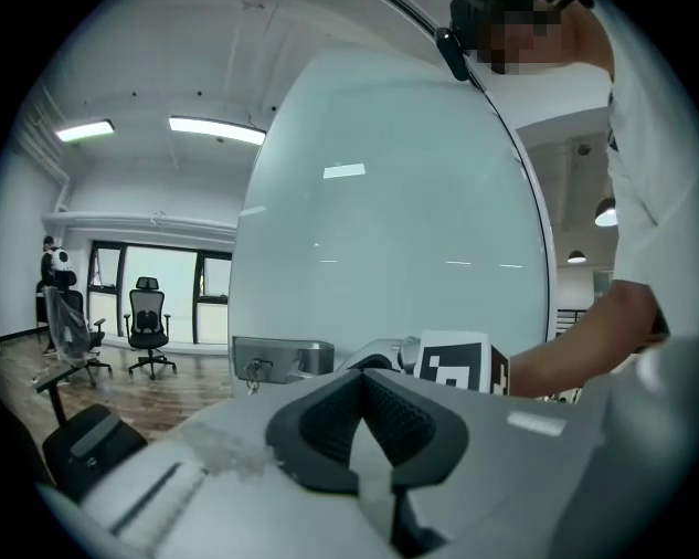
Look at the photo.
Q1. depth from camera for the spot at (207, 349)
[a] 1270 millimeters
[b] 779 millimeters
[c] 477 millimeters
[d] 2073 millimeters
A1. [d] 2073 millimeters

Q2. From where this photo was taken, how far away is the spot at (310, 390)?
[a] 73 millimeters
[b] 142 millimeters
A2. [a] 73 millimeters

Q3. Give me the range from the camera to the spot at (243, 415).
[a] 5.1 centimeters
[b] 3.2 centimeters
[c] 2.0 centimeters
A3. [a] 5.1 centimeters

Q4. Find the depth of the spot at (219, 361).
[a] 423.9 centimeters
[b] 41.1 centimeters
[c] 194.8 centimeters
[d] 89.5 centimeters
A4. [c] 194.8 centimeters

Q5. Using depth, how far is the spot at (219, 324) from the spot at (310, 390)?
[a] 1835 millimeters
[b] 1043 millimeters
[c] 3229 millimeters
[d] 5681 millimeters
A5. [c] 3229 millimeters

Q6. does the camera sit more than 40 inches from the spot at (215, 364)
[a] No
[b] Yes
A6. [b] Yes

